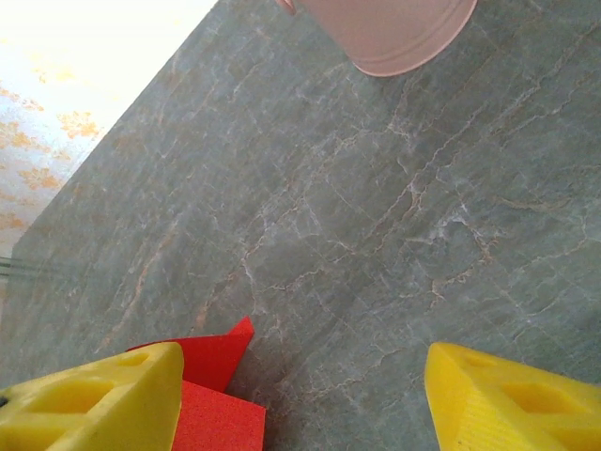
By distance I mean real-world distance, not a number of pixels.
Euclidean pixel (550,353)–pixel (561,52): 14.2 cm
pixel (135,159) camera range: 45.4 cm
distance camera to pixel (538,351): 15.4 cm
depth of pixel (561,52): 17.8 cm
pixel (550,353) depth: 15.2 cm
